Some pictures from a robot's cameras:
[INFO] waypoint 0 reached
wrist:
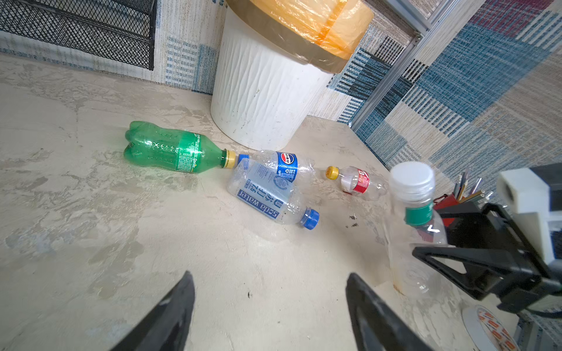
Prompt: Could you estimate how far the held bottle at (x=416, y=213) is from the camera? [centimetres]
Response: ~22.1 cm.

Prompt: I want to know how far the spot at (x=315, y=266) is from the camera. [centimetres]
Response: ~32.1 cm.

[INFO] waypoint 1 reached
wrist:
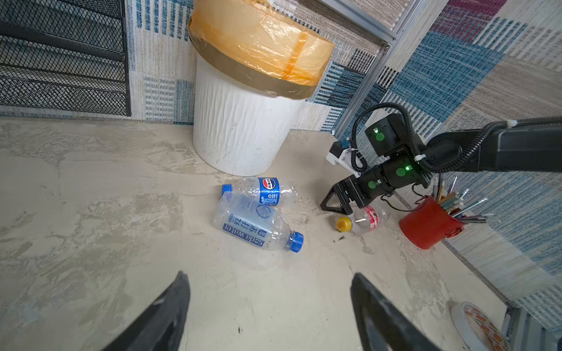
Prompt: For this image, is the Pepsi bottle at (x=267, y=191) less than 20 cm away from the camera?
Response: No.

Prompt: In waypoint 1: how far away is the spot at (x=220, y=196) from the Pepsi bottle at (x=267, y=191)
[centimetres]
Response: ~10.0 cm.

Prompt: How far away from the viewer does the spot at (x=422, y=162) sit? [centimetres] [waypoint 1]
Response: ~32.8 cm.

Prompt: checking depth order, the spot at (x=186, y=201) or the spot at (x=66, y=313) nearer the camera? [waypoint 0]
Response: The spot at (x=66, y=313).

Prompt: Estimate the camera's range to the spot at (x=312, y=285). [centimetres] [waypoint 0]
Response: ~29.5 cm.

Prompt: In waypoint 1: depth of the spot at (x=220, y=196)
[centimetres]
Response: ~40.7 cm.

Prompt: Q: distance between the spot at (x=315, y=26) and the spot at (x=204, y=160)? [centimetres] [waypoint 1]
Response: ~47.3 cm.

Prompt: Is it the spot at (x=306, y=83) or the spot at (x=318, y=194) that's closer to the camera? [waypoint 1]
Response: The spot at (x=306, y=83).

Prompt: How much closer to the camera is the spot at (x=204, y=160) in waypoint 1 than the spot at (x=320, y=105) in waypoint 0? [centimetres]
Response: 29.0 cm.

